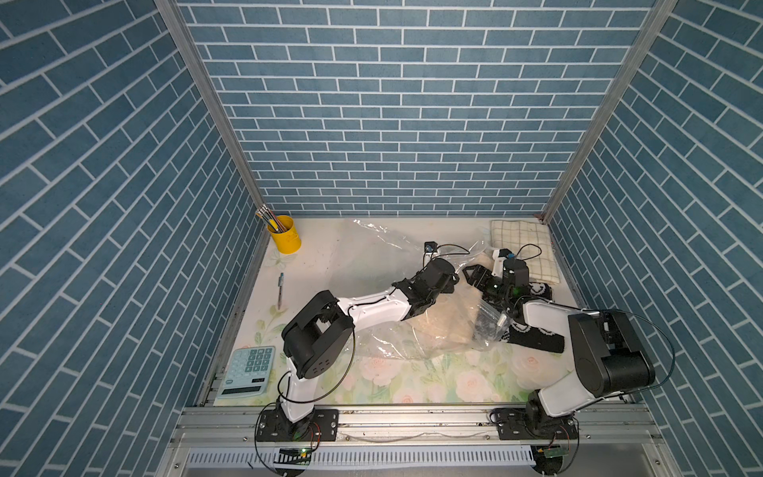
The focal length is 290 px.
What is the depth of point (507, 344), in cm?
88.6
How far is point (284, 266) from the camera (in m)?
1.077
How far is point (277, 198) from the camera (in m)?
1.200
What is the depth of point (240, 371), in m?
0.820
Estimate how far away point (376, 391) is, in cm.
80.9
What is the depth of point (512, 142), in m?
1.009
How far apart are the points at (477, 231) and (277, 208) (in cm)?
84.3
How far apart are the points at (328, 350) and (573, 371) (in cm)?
44.0
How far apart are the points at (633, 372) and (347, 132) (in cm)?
94.0
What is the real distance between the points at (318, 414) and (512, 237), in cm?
87.3
